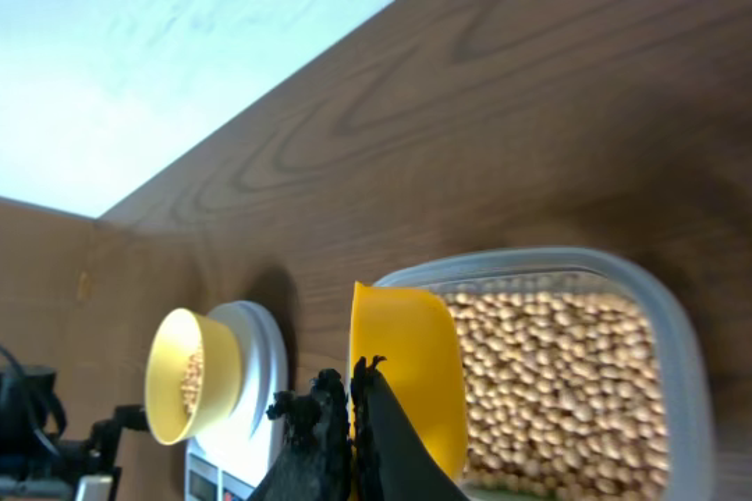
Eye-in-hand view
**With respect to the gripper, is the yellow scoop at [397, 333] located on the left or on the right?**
For the yellow scoop at [397, 333], it's right.

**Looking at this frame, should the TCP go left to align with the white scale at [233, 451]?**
yes

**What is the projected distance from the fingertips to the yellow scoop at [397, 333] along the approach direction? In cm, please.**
Estimated 2.2 centimeters.

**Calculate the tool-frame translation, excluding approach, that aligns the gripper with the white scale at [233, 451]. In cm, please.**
It's 9.7 centimeters left and 27.6 centimeters down in the gripper's frame.

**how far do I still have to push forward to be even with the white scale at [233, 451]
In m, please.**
0.231 meters in the pointing direction.

